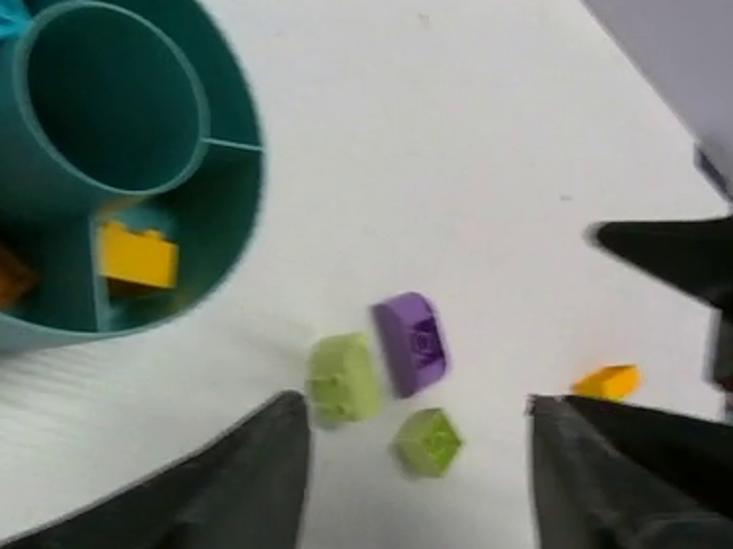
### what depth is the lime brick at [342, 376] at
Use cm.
42 cm from the camera.

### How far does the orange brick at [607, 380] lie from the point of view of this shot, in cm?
Its depth is about 62 cm.

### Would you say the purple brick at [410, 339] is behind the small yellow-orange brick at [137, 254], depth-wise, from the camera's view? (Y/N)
Y.

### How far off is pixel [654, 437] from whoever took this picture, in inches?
The depth is 11 in.

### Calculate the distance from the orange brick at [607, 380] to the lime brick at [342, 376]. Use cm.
Somewhere around 29 cm.

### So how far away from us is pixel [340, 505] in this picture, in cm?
About 44 cm.

